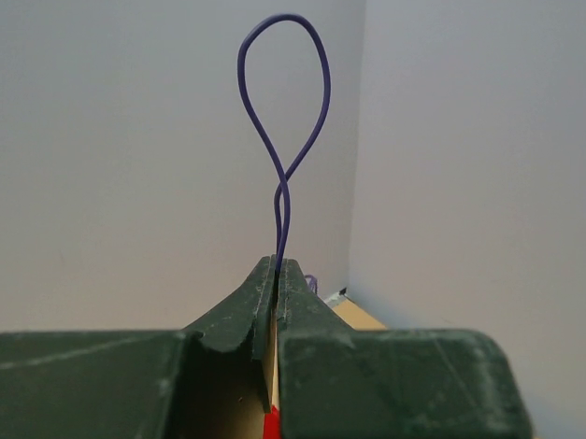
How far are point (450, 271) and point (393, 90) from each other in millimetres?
327

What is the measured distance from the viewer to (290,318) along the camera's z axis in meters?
0.08

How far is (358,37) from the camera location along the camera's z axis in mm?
621

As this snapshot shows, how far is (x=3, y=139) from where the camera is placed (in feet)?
1.24

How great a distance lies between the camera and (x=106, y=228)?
479 mm

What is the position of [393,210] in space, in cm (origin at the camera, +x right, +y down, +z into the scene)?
(19.3, -1.7, 69.7)

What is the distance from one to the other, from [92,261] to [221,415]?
1.651 feet

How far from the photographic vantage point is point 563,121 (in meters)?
0.44

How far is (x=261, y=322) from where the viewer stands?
0.269 ft

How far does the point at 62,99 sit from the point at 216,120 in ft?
0.62

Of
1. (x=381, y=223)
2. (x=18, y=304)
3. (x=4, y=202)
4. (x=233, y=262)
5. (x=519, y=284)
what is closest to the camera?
(x=4, y=202)

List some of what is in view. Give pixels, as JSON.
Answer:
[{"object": "purple cable", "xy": [282, 107]}]

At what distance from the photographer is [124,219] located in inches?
19.28

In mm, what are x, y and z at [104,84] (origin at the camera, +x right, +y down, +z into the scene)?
(-215, -154, 416)

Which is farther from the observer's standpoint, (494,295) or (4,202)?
(494,295)

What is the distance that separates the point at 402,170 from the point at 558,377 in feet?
1.32

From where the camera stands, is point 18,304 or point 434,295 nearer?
point 18,304

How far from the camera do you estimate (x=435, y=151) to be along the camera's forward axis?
1.934 feet
